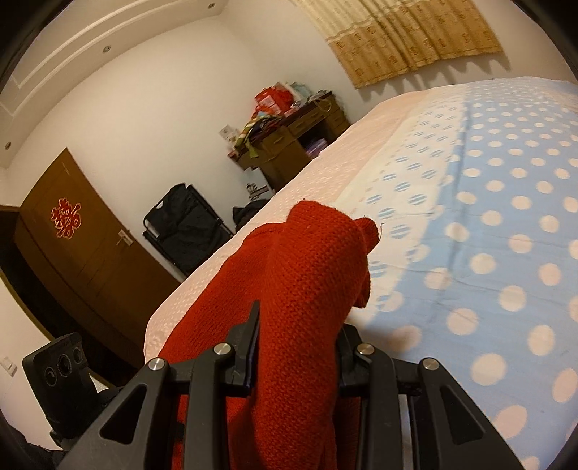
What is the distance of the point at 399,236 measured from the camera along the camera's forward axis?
27.6cm

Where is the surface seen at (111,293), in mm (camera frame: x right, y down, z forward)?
(-1511, 376, 1401)

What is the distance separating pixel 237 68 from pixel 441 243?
2.754 meters

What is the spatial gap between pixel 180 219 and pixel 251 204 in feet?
2.160

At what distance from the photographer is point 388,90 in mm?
1543

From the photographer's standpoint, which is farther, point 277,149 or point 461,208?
point 277,149

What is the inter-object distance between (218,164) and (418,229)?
6.816 feet

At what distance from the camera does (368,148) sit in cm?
56.4

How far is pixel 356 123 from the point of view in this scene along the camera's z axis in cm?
87.0

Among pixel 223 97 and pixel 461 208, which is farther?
pixel 223 97

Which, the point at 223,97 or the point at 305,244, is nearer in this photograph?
the point at 305,244

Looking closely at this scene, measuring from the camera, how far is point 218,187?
78.92 inches

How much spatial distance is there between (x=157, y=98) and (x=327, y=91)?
1.749m

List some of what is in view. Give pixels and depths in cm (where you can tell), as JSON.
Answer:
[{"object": "brown door", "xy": [72, 239]}, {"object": "red knit", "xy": [307, 268], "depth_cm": 7.8}]

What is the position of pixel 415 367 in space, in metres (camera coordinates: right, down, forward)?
(0.047, 0.045, 0.066)

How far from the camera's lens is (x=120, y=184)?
1474mm

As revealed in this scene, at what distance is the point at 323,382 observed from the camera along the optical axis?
0.211 ft

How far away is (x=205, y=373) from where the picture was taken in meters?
0.062
